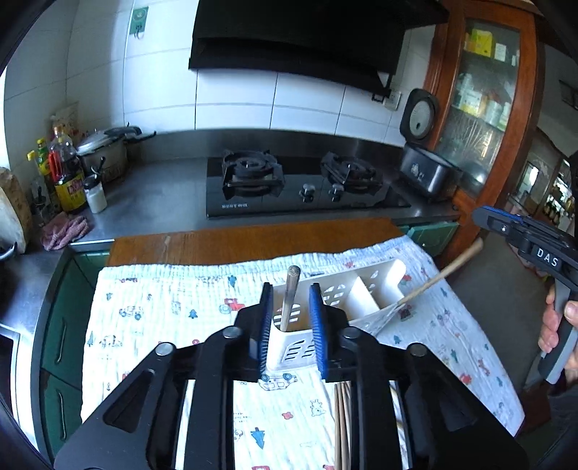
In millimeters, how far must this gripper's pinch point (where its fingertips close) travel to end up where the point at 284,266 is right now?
311

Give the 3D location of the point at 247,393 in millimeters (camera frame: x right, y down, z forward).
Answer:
(-61, 219, 243)

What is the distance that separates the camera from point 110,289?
314 millimetres

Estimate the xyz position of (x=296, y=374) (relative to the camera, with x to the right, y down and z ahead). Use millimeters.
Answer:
(6, 203, 277)

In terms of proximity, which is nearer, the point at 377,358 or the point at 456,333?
the point at 377,358

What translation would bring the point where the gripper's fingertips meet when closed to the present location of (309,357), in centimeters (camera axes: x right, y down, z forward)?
(2.3, 12.9, 13.1)

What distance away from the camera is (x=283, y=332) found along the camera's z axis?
0.189m

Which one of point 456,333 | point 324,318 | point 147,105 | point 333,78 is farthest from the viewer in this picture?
point 333,78

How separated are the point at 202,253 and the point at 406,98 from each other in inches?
49.55

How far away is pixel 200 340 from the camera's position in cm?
29.4

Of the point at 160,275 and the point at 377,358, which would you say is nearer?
the point at 377,358

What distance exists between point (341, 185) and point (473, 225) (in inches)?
29.36

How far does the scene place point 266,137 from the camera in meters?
0.906

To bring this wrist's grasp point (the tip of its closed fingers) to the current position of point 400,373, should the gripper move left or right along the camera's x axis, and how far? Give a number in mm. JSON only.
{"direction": "right", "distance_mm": 36}

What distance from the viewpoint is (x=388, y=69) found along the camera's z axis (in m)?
0.757

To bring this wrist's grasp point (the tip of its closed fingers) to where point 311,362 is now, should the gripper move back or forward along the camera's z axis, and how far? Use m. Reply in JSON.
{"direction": "forward", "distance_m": 0.149}

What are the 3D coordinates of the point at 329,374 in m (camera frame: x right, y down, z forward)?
(0.013, 0.048, 0.064)

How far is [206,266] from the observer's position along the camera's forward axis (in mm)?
410

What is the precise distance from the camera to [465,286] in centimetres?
132.7

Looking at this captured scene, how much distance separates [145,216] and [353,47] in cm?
99.1

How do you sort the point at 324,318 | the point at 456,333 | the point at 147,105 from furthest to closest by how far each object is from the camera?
1. the point at 147,105
2. the point at 456,333
3. the point at 324,318

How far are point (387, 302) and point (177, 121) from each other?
951mm

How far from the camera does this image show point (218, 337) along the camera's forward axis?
7.0cm

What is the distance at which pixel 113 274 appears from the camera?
340 mm

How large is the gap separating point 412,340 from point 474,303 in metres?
1.640

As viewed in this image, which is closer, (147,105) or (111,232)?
(111,232)

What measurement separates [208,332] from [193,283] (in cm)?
10.4
